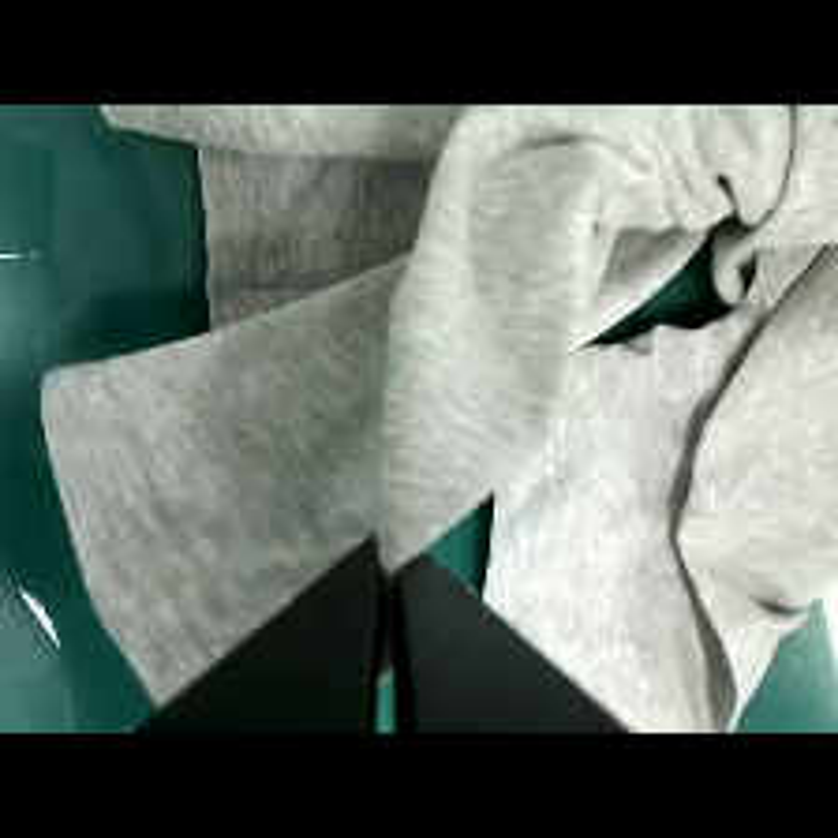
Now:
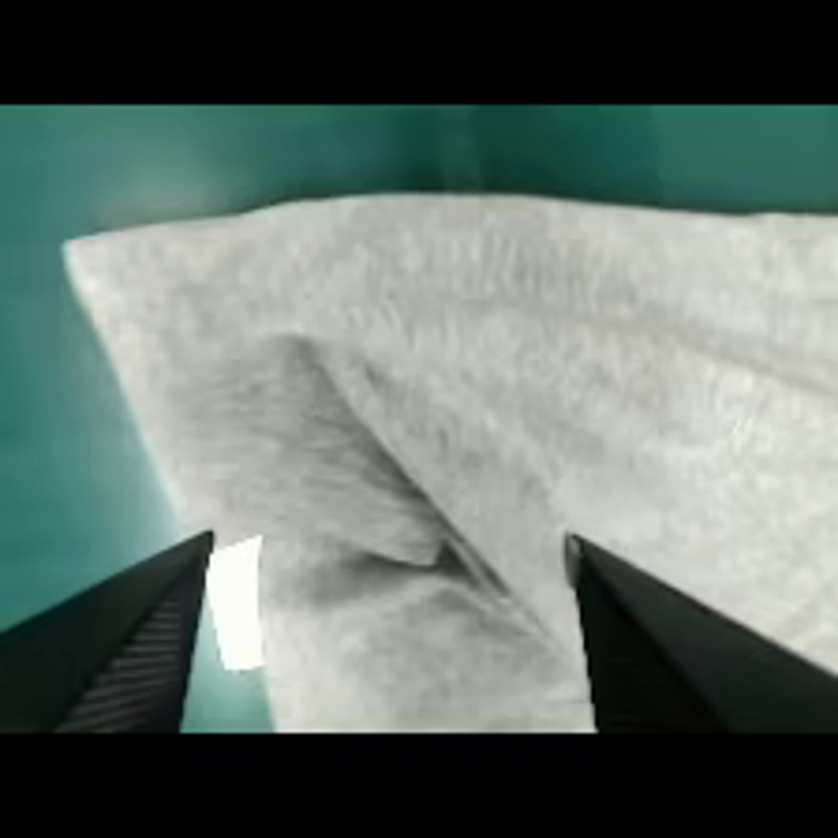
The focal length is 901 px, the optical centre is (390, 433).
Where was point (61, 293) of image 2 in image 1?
out of view
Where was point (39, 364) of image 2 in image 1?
out of view
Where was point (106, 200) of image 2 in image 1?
out of view
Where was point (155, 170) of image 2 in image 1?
out of view
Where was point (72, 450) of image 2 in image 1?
out of view
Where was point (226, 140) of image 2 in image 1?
out of view
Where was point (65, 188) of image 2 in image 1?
out of view
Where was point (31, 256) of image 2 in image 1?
out of view
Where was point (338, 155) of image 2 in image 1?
out of view
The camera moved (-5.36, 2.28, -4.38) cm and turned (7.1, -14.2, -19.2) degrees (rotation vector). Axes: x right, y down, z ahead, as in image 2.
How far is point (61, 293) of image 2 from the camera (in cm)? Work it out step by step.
Same point in image 1: out of view, so can't triangulate
Depth by eye ~ 27.2 cm
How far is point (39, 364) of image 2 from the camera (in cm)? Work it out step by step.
Same point in image 1: out of view, so can't triangulate
Depth by eye ~ 27.7 cm
